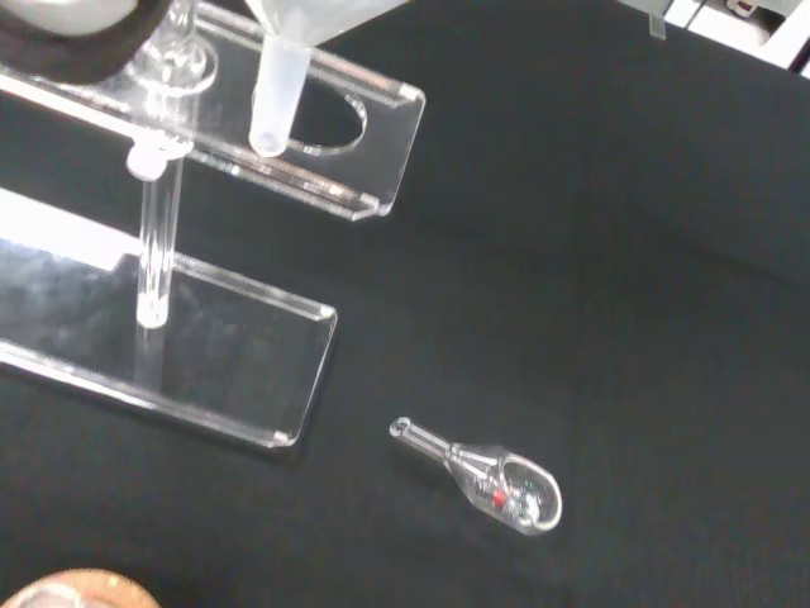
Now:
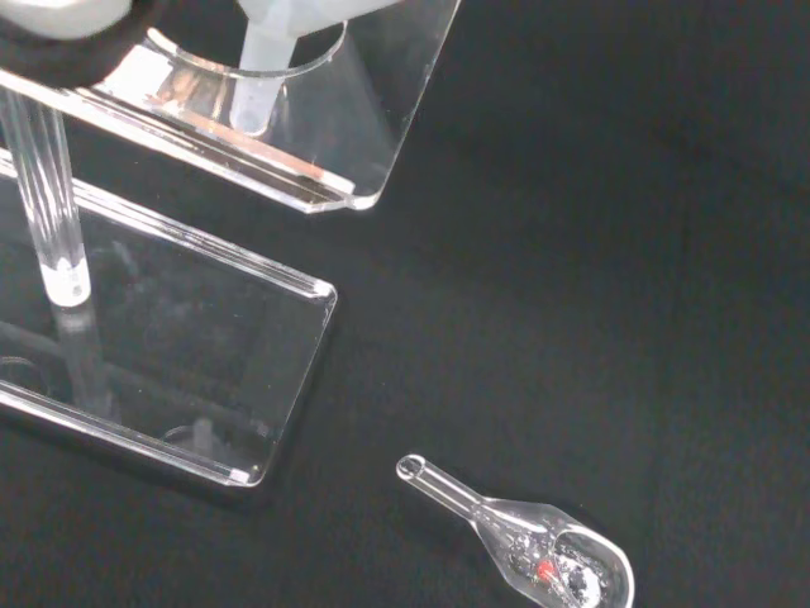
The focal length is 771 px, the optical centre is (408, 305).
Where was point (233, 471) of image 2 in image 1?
[275, 436]
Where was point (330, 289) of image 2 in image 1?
[332, 312]
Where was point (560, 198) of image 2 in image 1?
[493, 246]
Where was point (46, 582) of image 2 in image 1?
[153, 510]
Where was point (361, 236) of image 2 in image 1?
[351, 276]
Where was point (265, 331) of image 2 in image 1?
[288, 342]
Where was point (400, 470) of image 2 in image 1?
[392, 430]
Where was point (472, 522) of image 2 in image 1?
[445, 463]
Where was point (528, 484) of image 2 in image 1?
[483, 442]
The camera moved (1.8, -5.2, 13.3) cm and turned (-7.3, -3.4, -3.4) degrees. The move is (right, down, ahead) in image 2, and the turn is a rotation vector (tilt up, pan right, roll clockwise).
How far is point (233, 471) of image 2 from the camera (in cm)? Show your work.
In image 1: (275, 436)
Lens distortion: small
With the camera's turn undone = (275, 436) rotated by (7.3, 3.4, 3.4) degrees = (319, 329)
Disparity in y = 329 - 471 = -142 px
Pixels from centre = 329 - 305 = 24 px
Depth = (focal length * move down - pixels from centre * move ahead) / disparity = (771 * (-5.2) - 24 * 13.3) / (-142) = (-4009.2 - 319.2) / (-142) = -4328.4 / (-142) = 30.5 cm
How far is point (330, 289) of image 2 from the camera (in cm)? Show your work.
In image 1: (332, 312)
Lens distortion: small
With the camera's turn undone = (332, 312) rotated by (7.3, 3.4, 3.4) degrees = (380, 210)
Disparity in y = 210 - 289 = -79 px
Pixels from centre = 210 - 305 = -95 px
Depth = (focal length * move down - pixels from centre * move ahead) / disparity = (771 * (-5.2) - (-95) * 13.3) / (-79) = (-4009.2 - (-1263.5)) / (-79) = -2745.7 / (-79) = 34.8 cm
